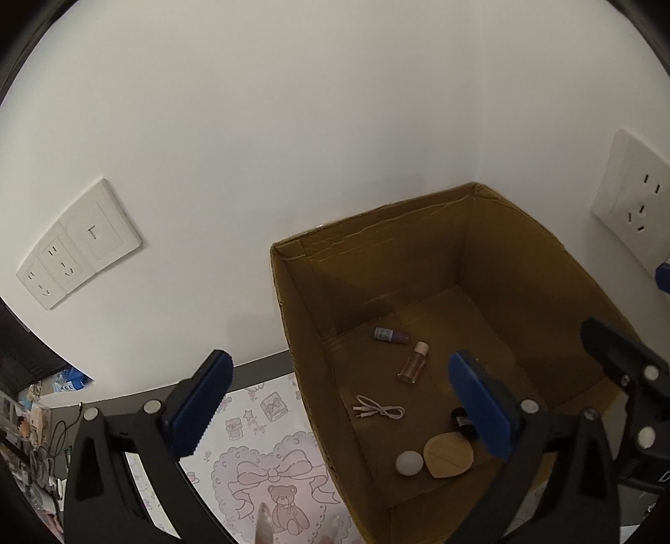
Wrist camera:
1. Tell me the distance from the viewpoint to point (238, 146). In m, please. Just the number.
0.184
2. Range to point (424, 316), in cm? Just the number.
39.8
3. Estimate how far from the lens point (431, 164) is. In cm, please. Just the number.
25.5
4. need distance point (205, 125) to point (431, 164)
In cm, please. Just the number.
23.0
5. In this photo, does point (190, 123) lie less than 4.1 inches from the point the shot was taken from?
no
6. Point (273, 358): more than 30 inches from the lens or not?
no
